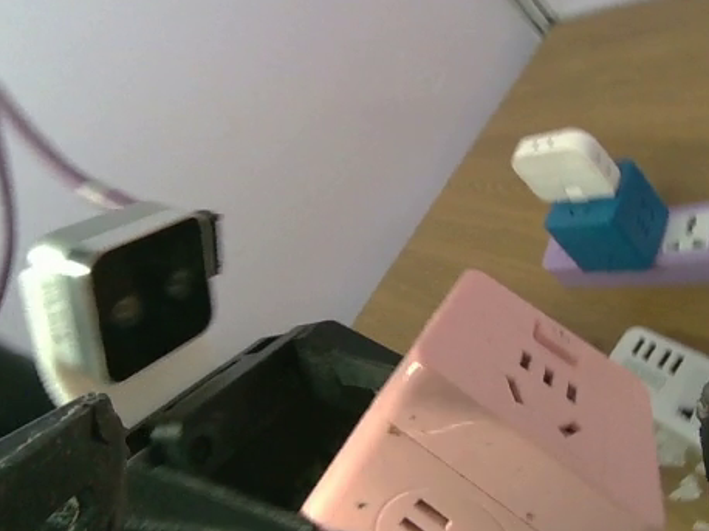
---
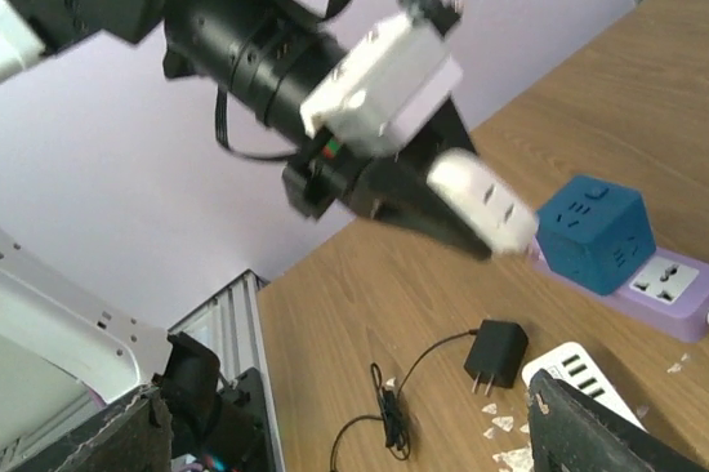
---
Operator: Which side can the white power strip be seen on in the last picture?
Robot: Right
